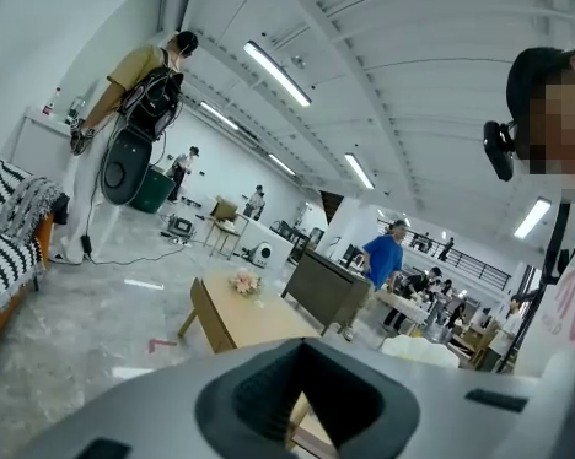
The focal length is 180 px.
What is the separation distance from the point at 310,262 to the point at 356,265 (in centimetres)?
277.8

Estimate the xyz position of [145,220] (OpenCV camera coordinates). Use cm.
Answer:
(-190.7, -16.0, 219.1)

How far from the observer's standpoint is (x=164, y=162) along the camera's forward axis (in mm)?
4385

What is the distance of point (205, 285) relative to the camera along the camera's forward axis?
77.1 cm

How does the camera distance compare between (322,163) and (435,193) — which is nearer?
(435,193)

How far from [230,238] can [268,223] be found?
233.6 cm

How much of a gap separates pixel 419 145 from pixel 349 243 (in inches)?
111.56

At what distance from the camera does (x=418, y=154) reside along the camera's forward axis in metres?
2.348

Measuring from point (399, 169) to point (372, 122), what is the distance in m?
0.922

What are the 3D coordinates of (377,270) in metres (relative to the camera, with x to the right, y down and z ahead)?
(1.105, 0.493, 2.080)

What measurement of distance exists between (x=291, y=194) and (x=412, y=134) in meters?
3.850

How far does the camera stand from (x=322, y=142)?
3.802 metres

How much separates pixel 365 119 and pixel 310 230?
287.0 centimetres

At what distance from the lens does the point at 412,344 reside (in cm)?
151.8

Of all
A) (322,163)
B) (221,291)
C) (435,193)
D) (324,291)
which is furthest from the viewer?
(322,163)

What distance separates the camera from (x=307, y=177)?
16.173ft

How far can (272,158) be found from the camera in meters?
4.995

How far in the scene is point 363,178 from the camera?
360.1 centimetres

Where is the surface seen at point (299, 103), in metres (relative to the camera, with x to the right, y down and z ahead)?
(0.175, -2.139, 2.865)

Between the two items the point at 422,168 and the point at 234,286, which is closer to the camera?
the point at 234,286

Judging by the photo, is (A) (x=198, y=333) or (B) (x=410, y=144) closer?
(A) (x=198, y=333)

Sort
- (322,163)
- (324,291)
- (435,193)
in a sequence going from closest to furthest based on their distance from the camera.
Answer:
1. (324,291)
2. (435,193)
3. (322,163)

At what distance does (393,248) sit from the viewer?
209.6 cm
